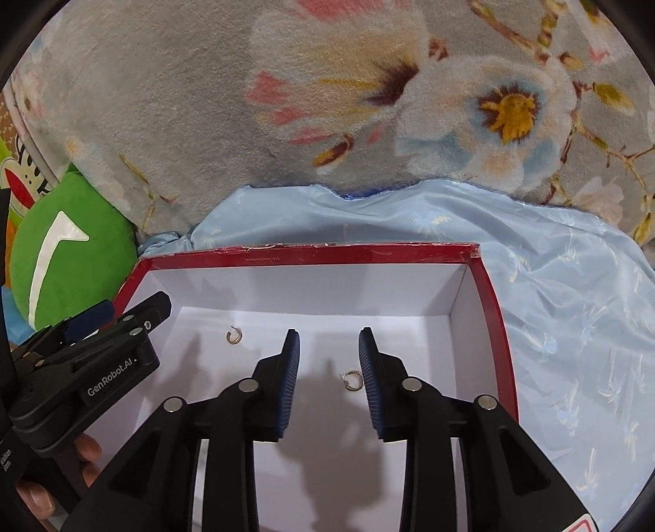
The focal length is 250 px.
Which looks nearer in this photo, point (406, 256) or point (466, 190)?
point (406, 256)

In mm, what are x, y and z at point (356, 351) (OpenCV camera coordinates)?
(24, 67, 215)

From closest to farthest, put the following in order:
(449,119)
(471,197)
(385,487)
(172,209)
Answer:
(385,487) → (449,119) → (471,197) → (172,209)

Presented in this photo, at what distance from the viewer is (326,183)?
0.951ft

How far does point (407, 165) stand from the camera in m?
0.26

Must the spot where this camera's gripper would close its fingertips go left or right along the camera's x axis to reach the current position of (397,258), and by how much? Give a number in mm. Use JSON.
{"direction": "right", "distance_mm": 47}

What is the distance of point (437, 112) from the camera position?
0.19m

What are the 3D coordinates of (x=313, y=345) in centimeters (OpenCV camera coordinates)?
(-1.4, 6.5, 22.7)

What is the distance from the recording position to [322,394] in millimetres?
195

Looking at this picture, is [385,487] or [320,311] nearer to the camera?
[385,487]

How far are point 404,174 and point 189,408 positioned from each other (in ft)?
0.95

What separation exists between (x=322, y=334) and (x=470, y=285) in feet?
0.45

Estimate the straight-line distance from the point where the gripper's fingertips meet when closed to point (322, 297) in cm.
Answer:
9.5

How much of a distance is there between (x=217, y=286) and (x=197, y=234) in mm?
130

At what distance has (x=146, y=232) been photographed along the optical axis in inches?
15.21

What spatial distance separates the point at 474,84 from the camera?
0.15 metres

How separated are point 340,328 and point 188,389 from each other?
170 mm

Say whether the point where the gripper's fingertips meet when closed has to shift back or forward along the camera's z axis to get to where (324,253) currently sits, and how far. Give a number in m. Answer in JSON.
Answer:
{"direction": "forward", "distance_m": 0.054}

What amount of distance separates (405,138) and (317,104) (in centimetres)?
9.5

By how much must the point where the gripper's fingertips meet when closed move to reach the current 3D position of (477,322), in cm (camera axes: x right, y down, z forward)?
(9.9, -0.4, 1.8)

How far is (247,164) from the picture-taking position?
0.28 m

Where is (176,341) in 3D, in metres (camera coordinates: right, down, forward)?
(-0.182, 0.079, 0.255)

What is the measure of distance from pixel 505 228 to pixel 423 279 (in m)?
0.12

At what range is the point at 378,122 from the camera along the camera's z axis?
212mm

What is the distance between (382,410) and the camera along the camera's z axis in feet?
0.23

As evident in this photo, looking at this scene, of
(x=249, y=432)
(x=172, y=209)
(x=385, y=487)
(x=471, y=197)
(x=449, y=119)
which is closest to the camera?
(x=249, y=432)

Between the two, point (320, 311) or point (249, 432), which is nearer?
point (249, 432)
